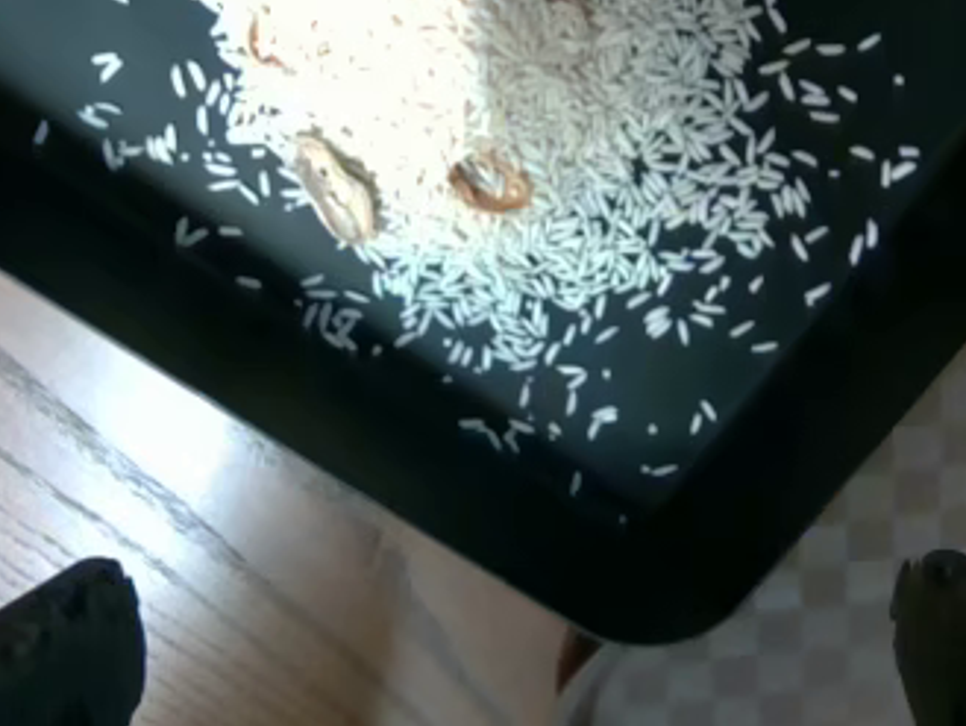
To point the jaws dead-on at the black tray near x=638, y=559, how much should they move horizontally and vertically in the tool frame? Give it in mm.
right: 31 mm / down: 96 mm
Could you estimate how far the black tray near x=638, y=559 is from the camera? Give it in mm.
236 mm
